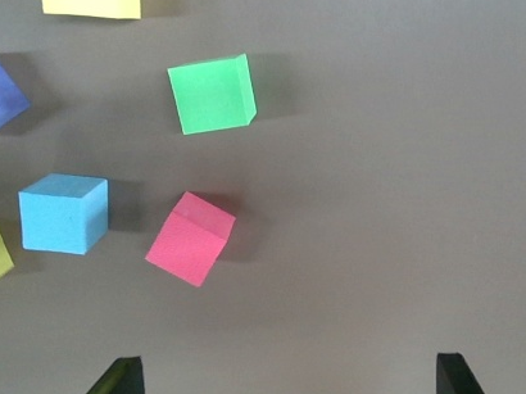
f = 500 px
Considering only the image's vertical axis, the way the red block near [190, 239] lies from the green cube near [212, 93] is down.
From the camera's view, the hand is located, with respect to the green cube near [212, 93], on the right.
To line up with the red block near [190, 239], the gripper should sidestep left.
